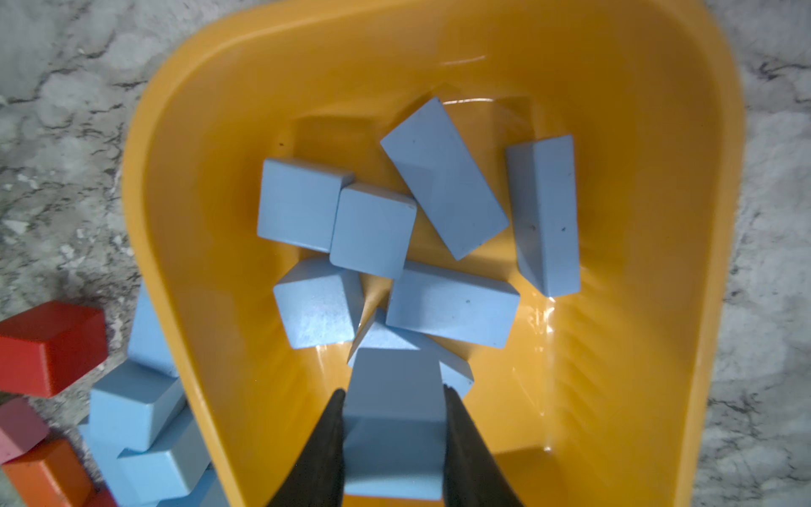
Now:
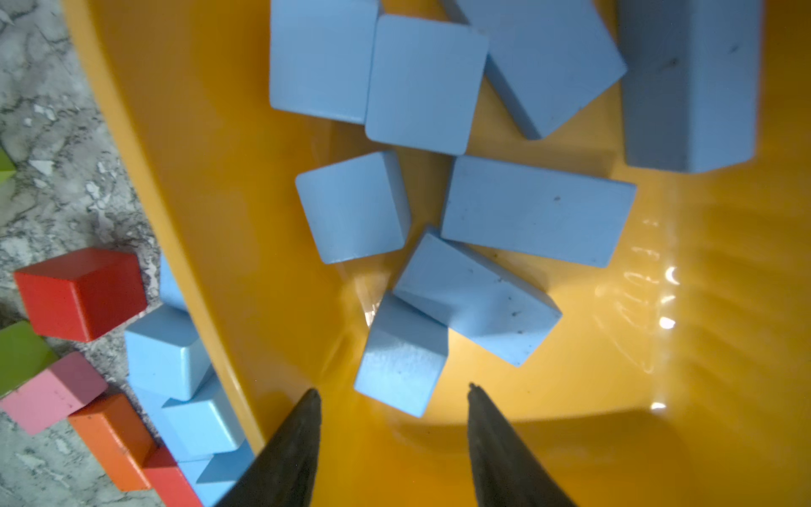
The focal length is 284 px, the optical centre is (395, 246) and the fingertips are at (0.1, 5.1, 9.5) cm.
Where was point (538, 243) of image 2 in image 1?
[456, 330]
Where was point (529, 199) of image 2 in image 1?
[448, 301]
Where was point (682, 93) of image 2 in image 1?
[539, 248]
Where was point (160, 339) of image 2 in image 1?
[126, 397]
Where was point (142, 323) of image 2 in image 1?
[108, 380]
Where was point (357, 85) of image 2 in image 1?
[325, 228]
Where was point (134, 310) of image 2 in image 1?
[95, 362]
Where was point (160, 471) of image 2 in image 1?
out of view
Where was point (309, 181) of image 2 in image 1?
[284, 290]
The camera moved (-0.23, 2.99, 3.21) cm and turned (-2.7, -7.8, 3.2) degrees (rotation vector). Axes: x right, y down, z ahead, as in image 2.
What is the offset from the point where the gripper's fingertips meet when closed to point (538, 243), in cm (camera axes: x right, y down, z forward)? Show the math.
Match in image 1: (456, 330)
Lens distortion: small, but non-square pixels can throw off triangulation
Depth ≈ 10.0 cm
Right of the camera = (x − centre x) × depth / focal length = (538 − 395) × 10.0 / 284 = 5.0 cm
Down from the camera = (y − centre y) × depth / focal length = (243 − 246) × 10.0 / 284 = -0.1 cm
Offset = (right, down, depth) − fingertips = (5.0, -0.1, 10.0) − (0.1, 5.1, 9.5) = (4.9, -5.2, 0.5) cm
Between the fingers? no
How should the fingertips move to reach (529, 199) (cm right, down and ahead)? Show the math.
Match in image 1: (448, 301)
Lens distortion: small, but non-square pixels can throw off triangulation
Depth ≈ 9.6 cm
Right of the camera = (x − centre x) × depth / focal length = (529 − 395) × 9.6 / 284 = 4.5 cm
Down from the camera = (y − centre y) × depth / focal length = (199 − 246) × 9.6 / 284 = -1.6 cm
Offset = (right, down, depth) − fingertips = (4.5, -1.6, 9.6) − (0.1, 5.1, 9.5) = (4.4, -6.7, 0.1) cm
Between the fingers? no
